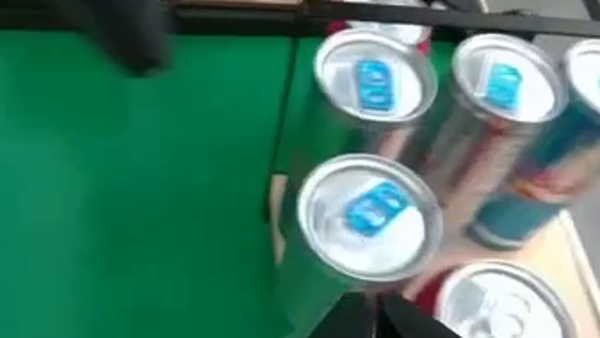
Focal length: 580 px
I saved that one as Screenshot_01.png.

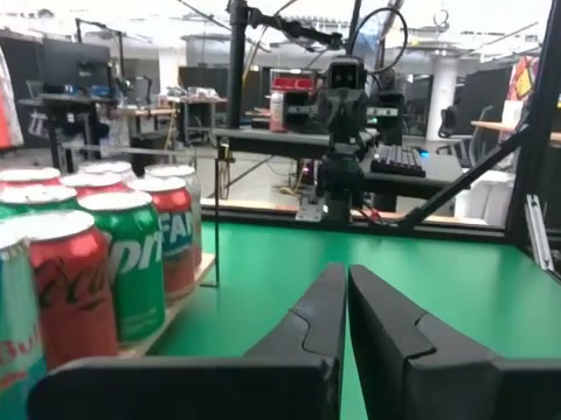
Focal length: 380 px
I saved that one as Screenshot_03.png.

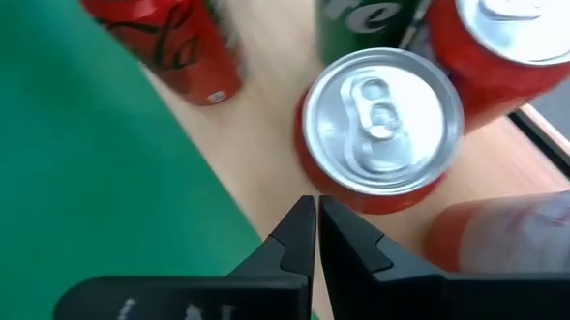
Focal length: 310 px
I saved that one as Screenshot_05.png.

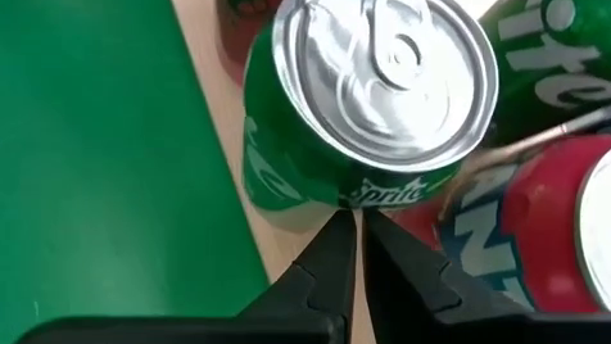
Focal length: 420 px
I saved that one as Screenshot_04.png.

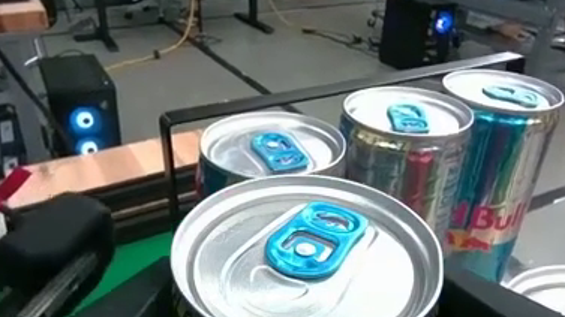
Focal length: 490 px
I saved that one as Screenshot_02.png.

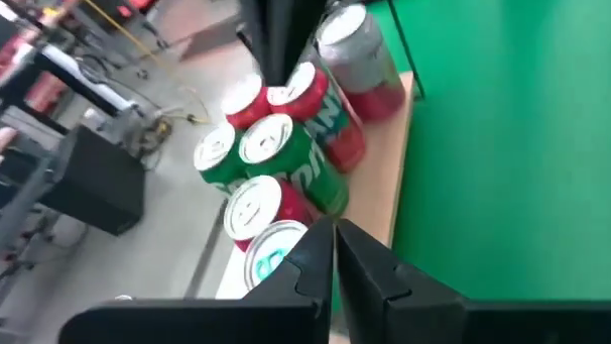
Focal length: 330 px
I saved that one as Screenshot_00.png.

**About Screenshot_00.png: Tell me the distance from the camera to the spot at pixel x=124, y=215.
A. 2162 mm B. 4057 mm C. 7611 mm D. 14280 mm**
A

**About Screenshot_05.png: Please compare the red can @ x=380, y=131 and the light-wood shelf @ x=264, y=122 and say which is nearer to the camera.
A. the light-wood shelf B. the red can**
B

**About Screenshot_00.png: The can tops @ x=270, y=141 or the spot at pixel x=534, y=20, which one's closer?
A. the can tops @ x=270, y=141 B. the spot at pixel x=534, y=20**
A

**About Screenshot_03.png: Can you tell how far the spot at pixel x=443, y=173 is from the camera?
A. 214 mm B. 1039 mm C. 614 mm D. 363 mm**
B

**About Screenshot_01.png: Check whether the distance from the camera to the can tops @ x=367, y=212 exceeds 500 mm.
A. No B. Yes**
A

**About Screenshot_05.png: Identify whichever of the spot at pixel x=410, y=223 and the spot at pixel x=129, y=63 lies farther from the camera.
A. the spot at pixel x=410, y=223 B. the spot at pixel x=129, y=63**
B

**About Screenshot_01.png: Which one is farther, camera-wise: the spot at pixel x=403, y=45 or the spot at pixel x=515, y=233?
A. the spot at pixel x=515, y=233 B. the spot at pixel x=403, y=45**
A

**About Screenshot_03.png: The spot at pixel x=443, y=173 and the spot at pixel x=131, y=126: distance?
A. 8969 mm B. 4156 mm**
B

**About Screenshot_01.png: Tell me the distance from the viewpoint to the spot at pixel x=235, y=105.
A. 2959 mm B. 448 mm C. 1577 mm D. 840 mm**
B

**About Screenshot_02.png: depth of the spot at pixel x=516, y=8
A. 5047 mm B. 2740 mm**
B

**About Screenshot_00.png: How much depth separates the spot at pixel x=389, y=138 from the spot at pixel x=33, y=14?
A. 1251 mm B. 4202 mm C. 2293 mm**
C

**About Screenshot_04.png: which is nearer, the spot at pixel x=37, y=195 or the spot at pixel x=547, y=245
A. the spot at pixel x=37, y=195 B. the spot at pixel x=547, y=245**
B

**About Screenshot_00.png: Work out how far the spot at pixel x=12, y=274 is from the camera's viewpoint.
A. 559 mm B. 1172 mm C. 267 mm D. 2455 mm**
D

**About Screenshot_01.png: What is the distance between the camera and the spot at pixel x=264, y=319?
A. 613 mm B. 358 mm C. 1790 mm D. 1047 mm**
B

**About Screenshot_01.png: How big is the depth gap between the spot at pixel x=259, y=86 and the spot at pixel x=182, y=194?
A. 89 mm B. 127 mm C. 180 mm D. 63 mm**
D

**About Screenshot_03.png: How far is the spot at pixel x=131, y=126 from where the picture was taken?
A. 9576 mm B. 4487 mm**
B

